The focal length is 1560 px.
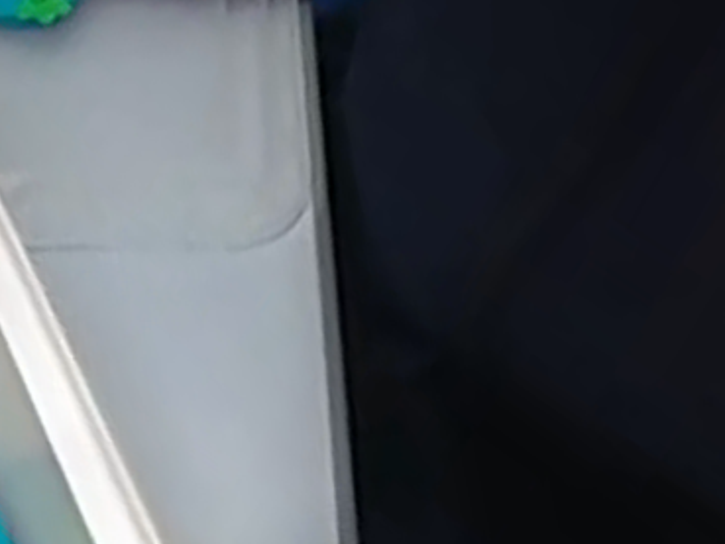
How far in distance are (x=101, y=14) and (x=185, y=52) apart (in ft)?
0.090

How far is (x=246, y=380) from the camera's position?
38.9 centimetres

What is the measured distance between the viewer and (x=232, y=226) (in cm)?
41.7

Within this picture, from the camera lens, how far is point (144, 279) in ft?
1.315

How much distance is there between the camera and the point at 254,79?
1.472 ft

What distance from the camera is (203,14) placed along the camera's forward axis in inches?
18.11

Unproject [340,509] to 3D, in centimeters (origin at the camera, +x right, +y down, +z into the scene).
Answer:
(-0.5, 5.6, 36.9)

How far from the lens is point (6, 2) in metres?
0.441

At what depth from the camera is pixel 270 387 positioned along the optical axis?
389 mm

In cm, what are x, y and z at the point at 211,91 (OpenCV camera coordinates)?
(-4.3, -5.2, 44.4)

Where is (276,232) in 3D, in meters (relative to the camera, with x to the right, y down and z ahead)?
(-0.023, -0.011, 0.418)

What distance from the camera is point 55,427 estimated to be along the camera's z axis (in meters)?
0.295

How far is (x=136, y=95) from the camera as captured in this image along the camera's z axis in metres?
0.437
